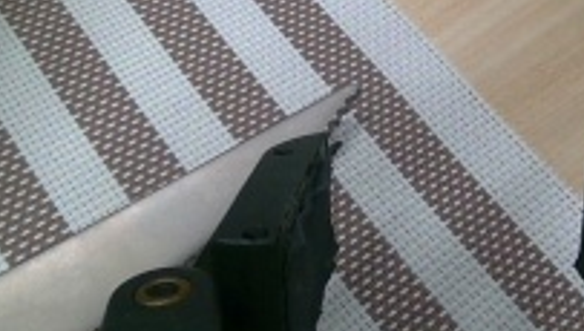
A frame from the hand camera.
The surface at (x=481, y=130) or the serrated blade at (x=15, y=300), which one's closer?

The closer one is the serrated blade at (x=15, y=300).

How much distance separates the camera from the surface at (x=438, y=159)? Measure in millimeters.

Close to 125 mm.

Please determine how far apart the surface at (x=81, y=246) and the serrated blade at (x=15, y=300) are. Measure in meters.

roughly 0.012 m

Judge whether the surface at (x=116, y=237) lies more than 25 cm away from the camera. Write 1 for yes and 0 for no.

0

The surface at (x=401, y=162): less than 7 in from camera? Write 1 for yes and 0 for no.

1

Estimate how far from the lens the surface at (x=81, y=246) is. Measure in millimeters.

About 108 mm from the camera.

